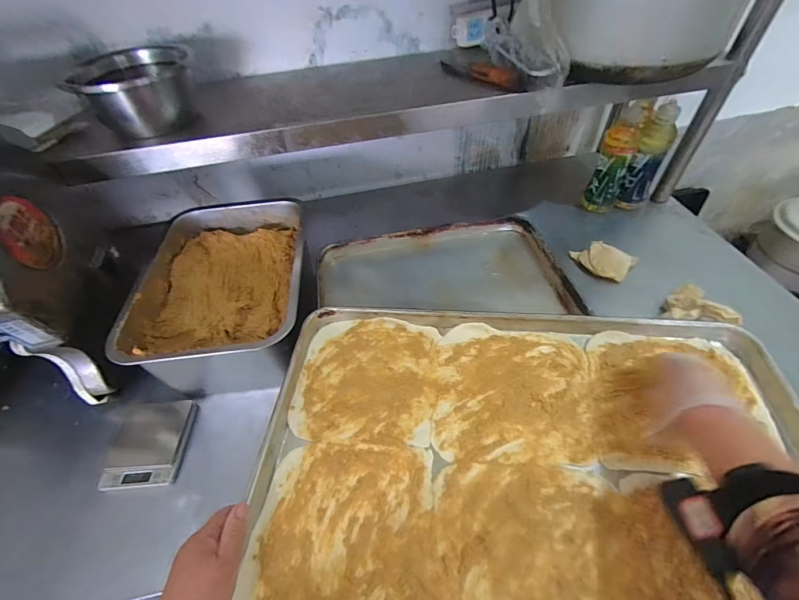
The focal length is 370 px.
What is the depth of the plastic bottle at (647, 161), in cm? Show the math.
Opposite edges: (675, 98), (623, 209)
Real size ~ 26.6 cm
Size in the image = sqrt((675 - 623)**2 + (209 - 98)**2) = 123 px
Depth = focal length * real size / size in the image = 370 * 26.6 / 123 = 80.0 cm
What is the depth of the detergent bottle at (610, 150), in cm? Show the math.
Opposite edges: (636, 101), (594, 212)
Real size ~ 26.3 cm
Size in the image = sqrt((636 - 594)**2 + (212 - 101)**2) = 119 px
Depth = focal length * real size / size in the image = 370 * 26.3 / 119 = 81.8 cm
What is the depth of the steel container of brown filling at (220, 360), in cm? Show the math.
Opposite edges: (116, 319), (297, 319)
Real size ~ 31.9 cm
Size in the image = 297 - 116 = 181 px
Depth = focal length * real size / size in the image = 370 * 31.9 / 181 = 65.2 cm
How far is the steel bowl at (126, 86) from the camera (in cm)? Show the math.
Opposite edges: (59, 85), (190, 85)
Real size ~ 21.7 cm
Size in the image = 190 - 59 = 131 px
Depth = focal length * real size / size in the image = 370 * 21.7 / 131 = 61.3 cm
